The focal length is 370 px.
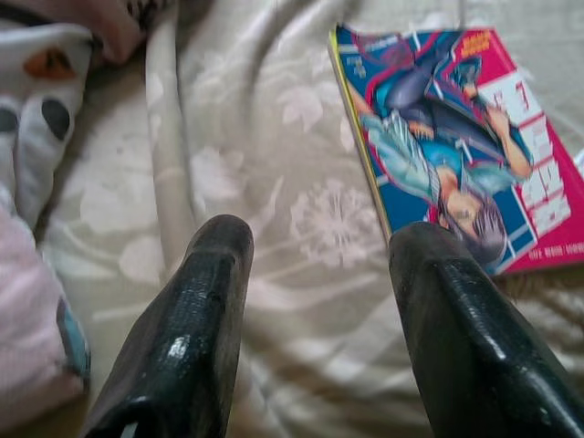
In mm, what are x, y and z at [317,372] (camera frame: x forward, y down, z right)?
(197, 83, 12)

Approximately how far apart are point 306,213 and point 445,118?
12.9 cm

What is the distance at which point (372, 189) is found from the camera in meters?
0.236

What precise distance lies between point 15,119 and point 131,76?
0.284 feet

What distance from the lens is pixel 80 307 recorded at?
0.191m

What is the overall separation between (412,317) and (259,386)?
13.3 centimetres

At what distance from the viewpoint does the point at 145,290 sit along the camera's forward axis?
198 mm

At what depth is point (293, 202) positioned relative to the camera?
238 millimetres

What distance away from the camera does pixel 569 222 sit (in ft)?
0.776

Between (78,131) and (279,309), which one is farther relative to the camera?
(78,131)

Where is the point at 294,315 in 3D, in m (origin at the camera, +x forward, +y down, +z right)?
(0.206, 0.054, 0.000)

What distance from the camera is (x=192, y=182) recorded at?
23.5 centimetres

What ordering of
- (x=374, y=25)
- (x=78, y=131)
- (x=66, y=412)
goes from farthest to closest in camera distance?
(x=374, y=25) → (x=78, y=131) → (x=66, y=412)

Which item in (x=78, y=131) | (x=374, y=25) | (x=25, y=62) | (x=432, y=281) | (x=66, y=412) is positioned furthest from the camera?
(x=374, y=25)

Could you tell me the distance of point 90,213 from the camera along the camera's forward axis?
0.216 meters

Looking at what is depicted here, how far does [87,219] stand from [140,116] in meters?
0.079

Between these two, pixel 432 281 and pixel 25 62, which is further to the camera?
pixel 25 62

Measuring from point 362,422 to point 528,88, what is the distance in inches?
10.77

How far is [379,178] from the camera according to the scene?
23.6 centimetres

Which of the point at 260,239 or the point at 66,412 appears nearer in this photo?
the point at 66,412

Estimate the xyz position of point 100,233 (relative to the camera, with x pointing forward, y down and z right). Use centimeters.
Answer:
(21.1, 0.8, -11.1)

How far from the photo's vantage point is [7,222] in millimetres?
177

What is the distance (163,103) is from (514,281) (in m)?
0.249
